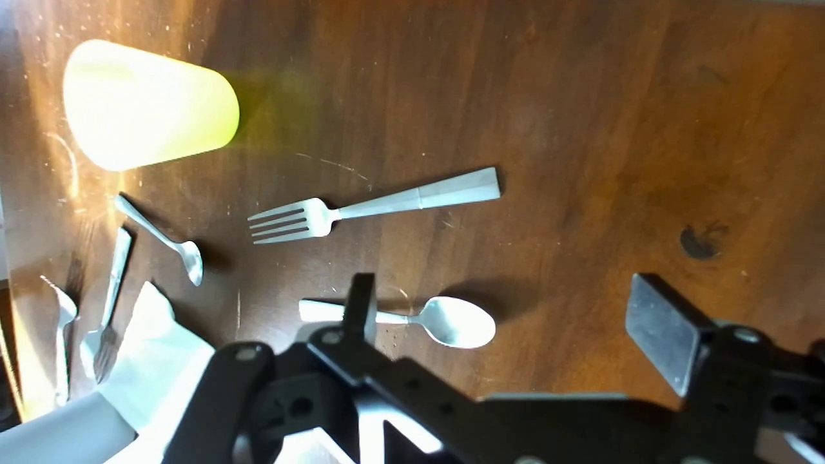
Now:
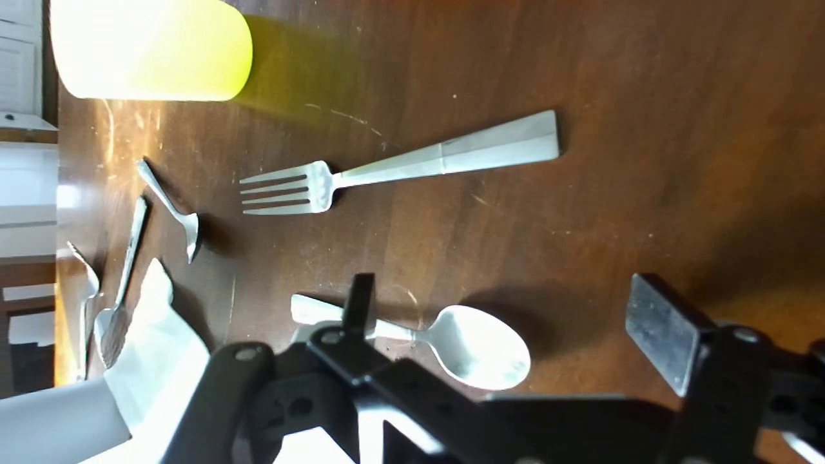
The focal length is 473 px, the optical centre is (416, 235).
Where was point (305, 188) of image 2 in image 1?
[304, 219]
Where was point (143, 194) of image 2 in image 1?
[124, 226]
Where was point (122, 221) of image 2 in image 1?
[99, 250]
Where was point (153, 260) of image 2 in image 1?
[145, 283]
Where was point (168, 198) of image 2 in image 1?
[157, 228]
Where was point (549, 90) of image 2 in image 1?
[490, 154]
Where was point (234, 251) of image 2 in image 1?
[235, 270]
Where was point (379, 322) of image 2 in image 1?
[378, 313]
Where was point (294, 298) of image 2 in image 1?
[301, 302]
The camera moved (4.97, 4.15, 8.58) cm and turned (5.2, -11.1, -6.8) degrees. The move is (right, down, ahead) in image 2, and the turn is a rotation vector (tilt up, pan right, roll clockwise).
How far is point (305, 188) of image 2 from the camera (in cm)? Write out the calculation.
Same point in image 1: (304, 219)
Lens distortion: small
Without the rotation = (304, 219) rotated by (-5.2, 11.1, 6.8) degrees = (398, 254)
Parallax in x = 398 - 305 = 93 px
Pixels from centre = 398 - 416 = -18 px
Depth = (focal length * move right - pixels from centre * move ahead) / parallax = (473 * 4.97 - (-18) * 8.58) / 93 = (2350.81 - (-154.44)) / 93 = 2505.25 / 93 = 26.9 cm
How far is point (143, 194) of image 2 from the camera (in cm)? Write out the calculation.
Same point in image 1: (124, 226)
Lens distortion: small
Without the rotation = (124, 226) rotated by (-5.2, 11.1, 6.8) degrees = (239, 242)
Parallax in x = 239 - 143 = 96 px
Pixels from centre = 239 - 416 = -177 px
Depth = (focal length * move right - pixels from centre * move ahead) / parallax = (473 * 4.97 - (-177) * 8.58) / 96 = (2350.81 - (-1518.66)) / 96 = 3869.47 / 96 = 40.3 cm
